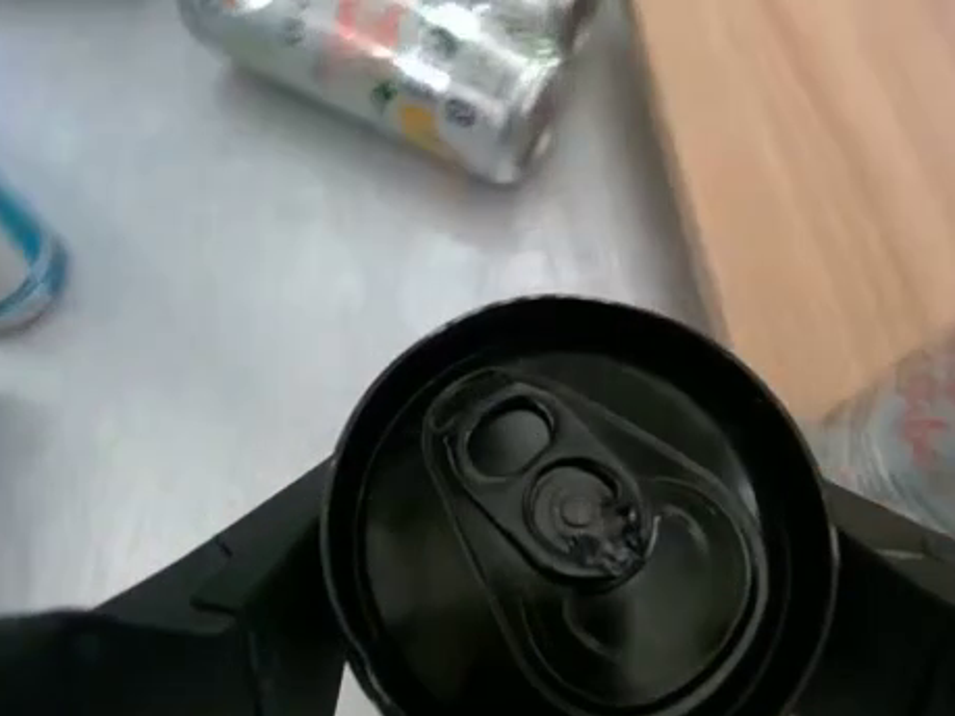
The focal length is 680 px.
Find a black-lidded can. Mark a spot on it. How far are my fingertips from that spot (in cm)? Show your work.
Where the fingertips would meet: pixel (551, 488), depth ~ 10.9 cm
Black-lidded can: pixel (579, 538), depth ~ 7.1 cm
Ahead = object depth - fingertip depth = 7.1 - 10.9 = -3.8 cm
Right of the fingertips ~ -0.1 cm
Down from the fingertips ~ -0.1 cm
Straight-line distance = sqrt(ahead**2 + right**2 + down**2) = sqrt((-3.8)**2 + (-0.1)**2 + (-0.1)**2) = 3.8 cm
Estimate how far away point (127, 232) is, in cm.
28.1
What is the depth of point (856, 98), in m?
0.251
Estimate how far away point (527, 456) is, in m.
0.076
